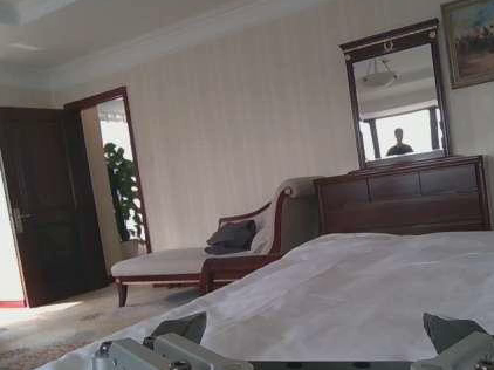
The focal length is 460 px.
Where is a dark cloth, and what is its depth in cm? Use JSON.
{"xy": [233, 237], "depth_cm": 364.4}
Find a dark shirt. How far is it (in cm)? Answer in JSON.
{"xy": [399, 149], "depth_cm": 353.3}
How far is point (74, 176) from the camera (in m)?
5.050
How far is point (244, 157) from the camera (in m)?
4.188
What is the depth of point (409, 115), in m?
3.470
